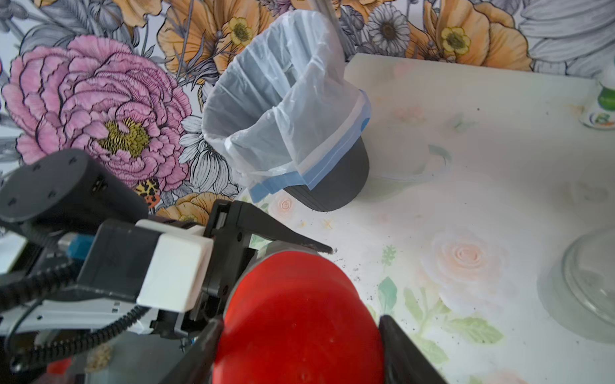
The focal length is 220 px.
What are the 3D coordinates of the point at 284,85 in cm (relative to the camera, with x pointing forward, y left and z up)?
(43.9, 4.5, 19.3)

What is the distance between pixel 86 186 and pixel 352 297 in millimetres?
170

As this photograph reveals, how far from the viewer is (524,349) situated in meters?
0.270

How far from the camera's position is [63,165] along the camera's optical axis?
0.143m

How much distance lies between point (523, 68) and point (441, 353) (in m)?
0.477

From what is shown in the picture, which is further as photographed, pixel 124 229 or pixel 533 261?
pixel 533 261

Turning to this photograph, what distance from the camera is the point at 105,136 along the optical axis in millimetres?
507

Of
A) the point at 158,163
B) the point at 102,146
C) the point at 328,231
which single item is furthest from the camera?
the point at 158,163

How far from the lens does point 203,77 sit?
0.561 meters

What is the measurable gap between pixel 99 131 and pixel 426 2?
2.415 ft

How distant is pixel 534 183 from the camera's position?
0.338 meters

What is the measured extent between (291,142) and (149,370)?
684mm

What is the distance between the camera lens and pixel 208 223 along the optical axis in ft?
0.578

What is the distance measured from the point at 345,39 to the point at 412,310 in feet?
2.306

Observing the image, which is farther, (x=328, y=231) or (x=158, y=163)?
(x=158, y=163)

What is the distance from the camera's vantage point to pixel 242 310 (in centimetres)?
7.8

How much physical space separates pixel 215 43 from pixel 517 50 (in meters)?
0.613

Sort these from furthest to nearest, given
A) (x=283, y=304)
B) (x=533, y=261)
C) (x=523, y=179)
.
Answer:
1. (x=523, y=179)
2. (x=533, y=261)
3. (x=283, y=304)

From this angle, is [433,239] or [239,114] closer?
[433,239]

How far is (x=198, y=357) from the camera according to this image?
0.222 feet

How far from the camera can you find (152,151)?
1.865 ft

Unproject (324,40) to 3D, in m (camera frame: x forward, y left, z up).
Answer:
(0.272, -0.020, 0.169)

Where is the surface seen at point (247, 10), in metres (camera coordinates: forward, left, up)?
(0.552, 0.147, 0.412)
